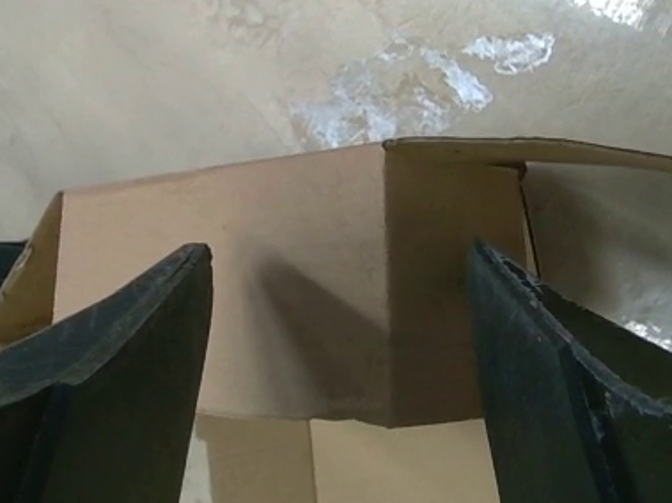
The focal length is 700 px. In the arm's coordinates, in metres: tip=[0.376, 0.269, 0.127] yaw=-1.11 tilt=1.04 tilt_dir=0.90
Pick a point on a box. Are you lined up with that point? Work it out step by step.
Box: at (341, 317)
Where the gripper would land if lowered straight down: (347, 252)
Error right in the image ≈ 0.000 m
Error up in the image ≈ -0.014 m
Image right, in the arm's axes = (cos(yaw), sin(yaw)) = (cos(-1.11), sin(-1.11)) = (0.445, -0.896)
Image up, in the arm's axes = (-sin(yaw), cos(yaw)) = (0.896, 0.445)
Move = error right × image right + error up × image up = 0.000 × (0.445, -0.896) + (-0.014) × (0.896, 0.445) = (-0.013, -0.006) m
Goal = tip + move = (0.376, 0.269) + (-0.013, -0.006) = (0.363, 0.263) m
Distance to move = √((-0.013)² + (-0.006)²) = 0.014 m
Lined up (within 0.02 m)? 0.014 < 0.02, so yes
